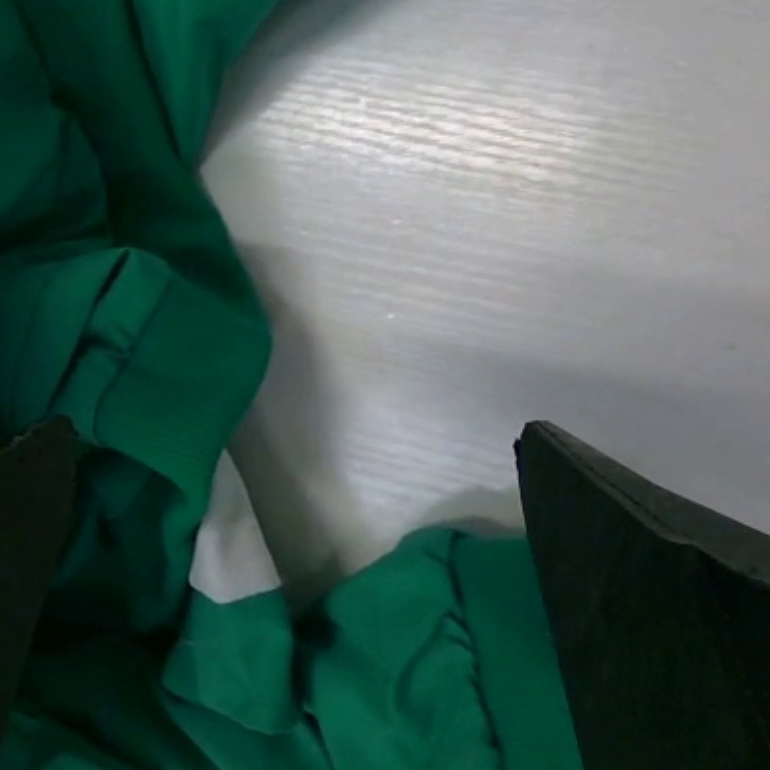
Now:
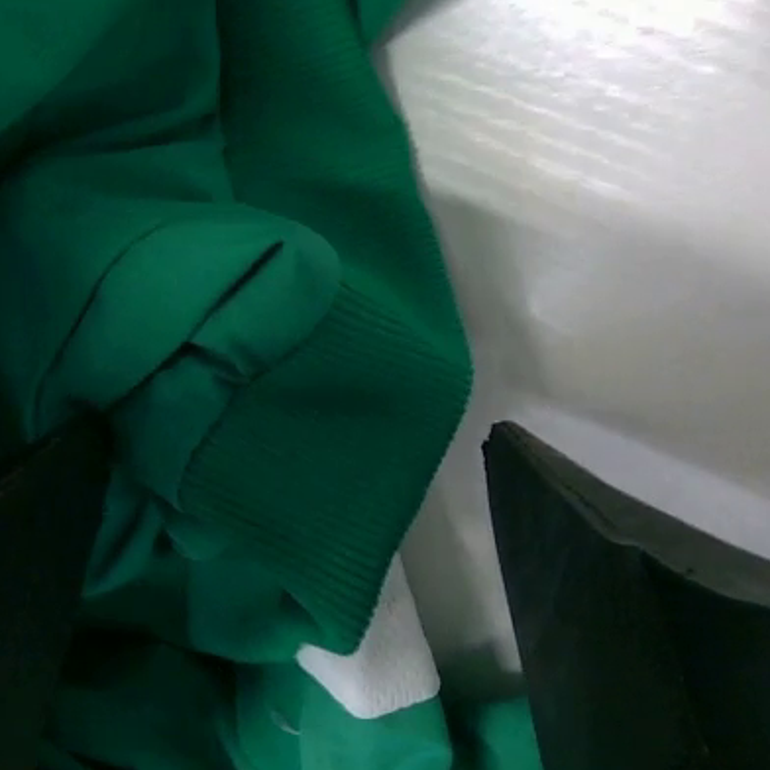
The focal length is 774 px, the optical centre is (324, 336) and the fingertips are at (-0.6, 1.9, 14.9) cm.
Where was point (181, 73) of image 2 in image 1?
[83, 203]
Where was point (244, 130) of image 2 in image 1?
[126, 232]
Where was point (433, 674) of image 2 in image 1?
[273, 573]
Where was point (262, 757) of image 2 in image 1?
[174, 681]
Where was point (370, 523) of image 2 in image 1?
[208, 429]
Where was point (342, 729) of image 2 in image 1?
[217, 627]
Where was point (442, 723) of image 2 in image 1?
[285, 613]
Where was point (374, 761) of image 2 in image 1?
[243, 654]
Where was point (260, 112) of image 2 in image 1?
[132, 215]
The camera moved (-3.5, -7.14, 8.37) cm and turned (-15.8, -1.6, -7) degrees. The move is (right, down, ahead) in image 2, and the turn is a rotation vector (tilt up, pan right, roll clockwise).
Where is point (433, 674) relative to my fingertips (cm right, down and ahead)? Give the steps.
Same point in image 1: (273, 573)
Lens distortion: small
Corrected for the turn = (273, 573) rotated by (15.8, 1.6, 7) degrees = (282, 347)
Disparity in y = 347 - 674 = -327 px
Pixels from centre = 347 - 336 = 11 px
Depth = (focal length × move down - pixels from centre × move ahead) / disparity = (774 × (-7.14) - 11 × 8.37) / (-327) = (-5526.36 - 92.07) / (-327) = -5618.43 / (-327) = 17.2 cm
Right of the camera = (x - centre x) × depth / focal length = (433 - 324) × 17.2 / 774 = 2.4 cm
Down from the camera = (y - centre y) × depth / focal length = (674 - 336) × 17.2 / 774 = 7.5 cm
Offset = (right, down, depth) - fingertips = (2.4, 7.5, 17.2) - (-0.6, 1.9, 14.9) = (3.0, 5.6, 2.3) cm
Would closing now pinch that exact spot? no
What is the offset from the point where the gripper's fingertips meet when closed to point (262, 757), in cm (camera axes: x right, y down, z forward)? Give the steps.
Same point in image 1: (174, 681)
Lens distortion: small
Corrected for the turn = (174, 681) rotated by (15.8, 1.6, 7) degrees = (181, 430)
Disparity in y = 430 - 757 = -327 px
Pixels from centre = 430 - 336 = 94 px
Depth = (focal length × move down - pixels from centre × move ahead) / disparity = (774 × (-7.14) - 94 × 8.37) / (-327) = (-5526.36 - 786.78) / (-327) = -6313.14 / (-327) = 19.3 cm
Right of the camera = (x - centre x) × depth / focal length = (262 - 324) × 19.3 / 774 = -1.5 cm
Down from the camera = (y - centre y) × depth / focal length = (757 - 336) × 19.3 / 774 = 10.5 cm
Offset = (right, down, depth) - fingertips = (-1.5, 10.5, 19.3) - (-0.6, 1.9, 14.9) = (-0.9, 8.6, 4.4) cm
Would closing now pinch that exact spot? no
